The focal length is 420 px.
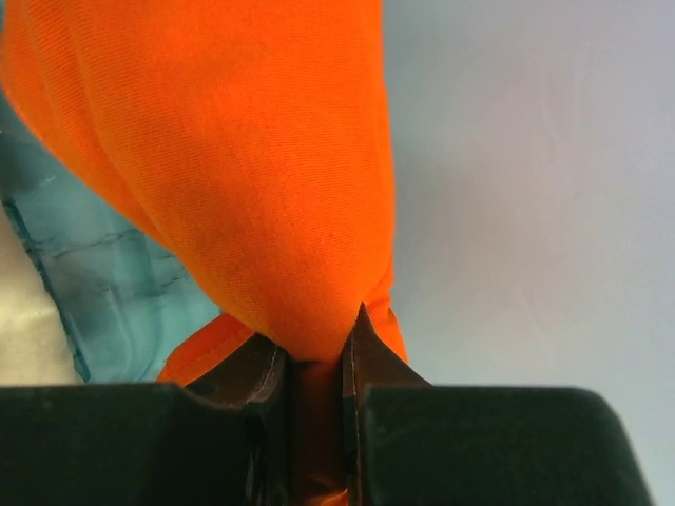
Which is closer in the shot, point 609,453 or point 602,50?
point 609,453

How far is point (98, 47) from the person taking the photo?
0.084 m

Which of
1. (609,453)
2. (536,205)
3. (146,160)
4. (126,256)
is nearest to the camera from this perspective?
(609,453)

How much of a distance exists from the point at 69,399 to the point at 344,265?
2.78 inches

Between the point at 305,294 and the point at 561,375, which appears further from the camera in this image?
the point at 561,375

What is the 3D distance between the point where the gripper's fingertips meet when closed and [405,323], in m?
0.101

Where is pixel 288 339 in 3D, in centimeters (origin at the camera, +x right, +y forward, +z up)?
(-1.3, 10.1, -2.1)

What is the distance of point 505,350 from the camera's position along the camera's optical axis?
0.632ft

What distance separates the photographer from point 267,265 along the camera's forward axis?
3.67 inches

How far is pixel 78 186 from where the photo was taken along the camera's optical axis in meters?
0.179

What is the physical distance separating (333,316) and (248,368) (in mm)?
24

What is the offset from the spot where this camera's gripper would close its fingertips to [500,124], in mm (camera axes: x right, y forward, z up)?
(70, 16, 72)

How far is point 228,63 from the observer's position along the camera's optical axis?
0.288ft

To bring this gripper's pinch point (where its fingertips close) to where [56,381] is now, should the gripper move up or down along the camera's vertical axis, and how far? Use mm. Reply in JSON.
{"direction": "down", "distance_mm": 32}

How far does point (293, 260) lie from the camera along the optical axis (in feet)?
0.307

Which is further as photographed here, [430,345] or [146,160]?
[430,345]

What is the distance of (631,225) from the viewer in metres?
0.140

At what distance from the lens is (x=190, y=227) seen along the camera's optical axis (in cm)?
9.3

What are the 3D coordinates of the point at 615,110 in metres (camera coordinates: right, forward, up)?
(0.090, 0.135, 0.048)

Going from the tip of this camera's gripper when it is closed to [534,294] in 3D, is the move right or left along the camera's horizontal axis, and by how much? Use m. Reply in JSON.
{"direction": "right", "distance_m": 0.088}

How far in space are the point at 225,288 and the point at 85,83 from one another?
0.178ft

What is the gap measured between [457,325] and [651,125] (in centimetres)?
11.8

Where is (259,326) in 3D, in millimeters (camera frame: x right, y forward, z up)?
(-19, 99, -17)

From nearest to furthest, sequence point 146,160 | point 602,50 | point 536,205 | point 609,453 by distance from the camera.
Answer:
point 609,453 → point 146,160 → point 602,50 → point 536,205

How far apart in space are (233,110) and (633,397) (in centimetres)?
17.2

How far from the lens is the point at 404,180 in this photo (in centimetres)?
21.0
